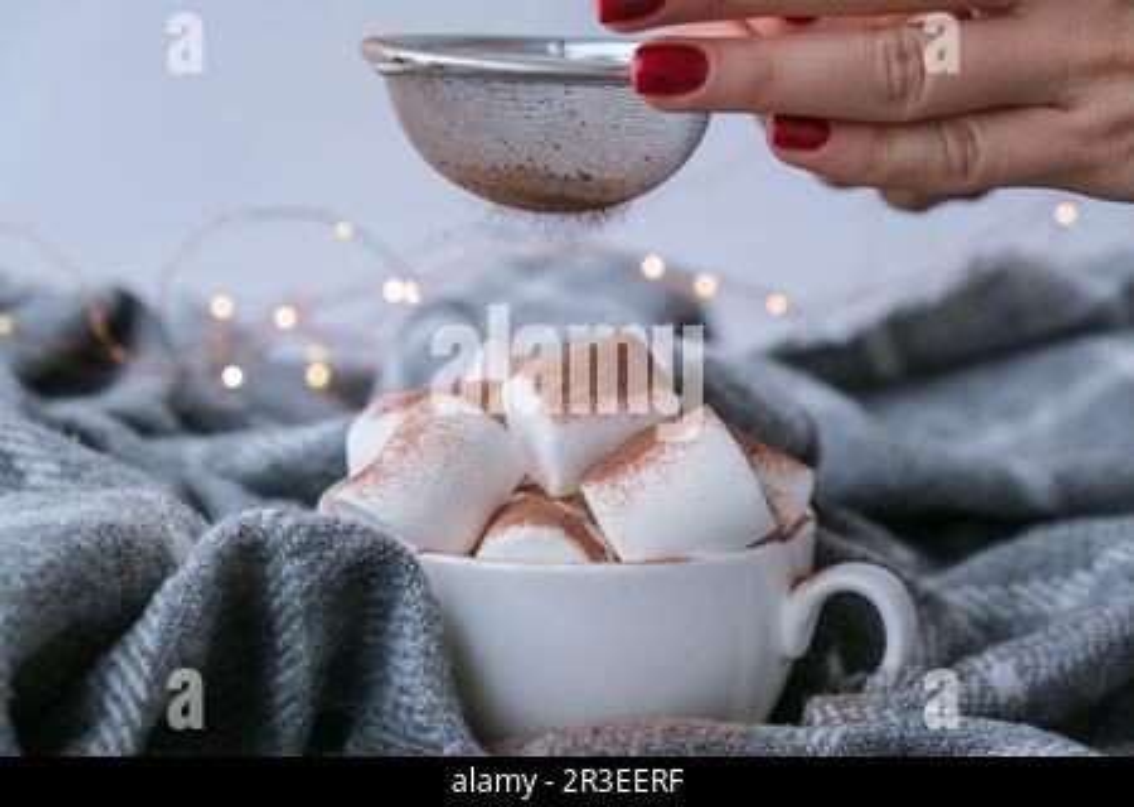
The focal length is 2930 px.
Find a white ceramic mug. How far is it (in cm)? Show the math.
Position in the image: (643, 636)
Edges: (452, 651), (910, 611)
Apparent size = √((910 − 452)² + (651 − 611)²) = 460 px
Physical size ≈ 9.5 cm
Depth = focal length × physical size / apparent size = 2930 × 9.5 / 460 = 60.5 cm
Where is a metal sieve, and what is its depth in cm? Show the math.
Position in the image: (532, 119)
Edges: (366, 56), (689, 157)
Apparent size = √((689 − 366)² + (157 − 56)²) = 338 px
Physical size ≈ 8.0 cm
Depth = focal length × physical size / apparent size = 2930 × 8.0 / 338 = 69.3 cm
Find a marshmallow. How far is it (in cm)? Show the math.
Position in the image: (434, 477)
Edges: (323, 513), (512, 442)
Apparent size = √((512 − 323)² + (513 − 442)²) = 202 px
Physical size ≈ 4.2 cm
Depth = focal length × physical size / apparent size = 2930 × 4.2 / 202 = 60.9 cm
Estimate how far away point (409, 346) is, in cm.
83.9
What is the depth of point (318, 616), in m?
0.592
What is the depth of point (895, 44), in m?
0.665
